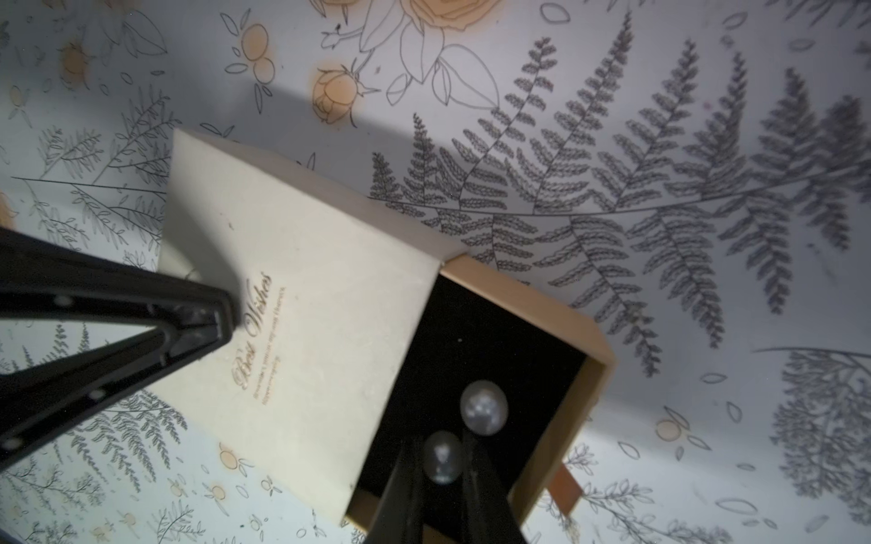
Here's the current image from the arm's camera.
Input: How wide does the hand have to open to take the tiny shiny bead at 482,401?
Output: 1.3 centimeters
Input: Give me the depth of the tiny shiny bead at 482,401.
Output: 8.4 centimeters
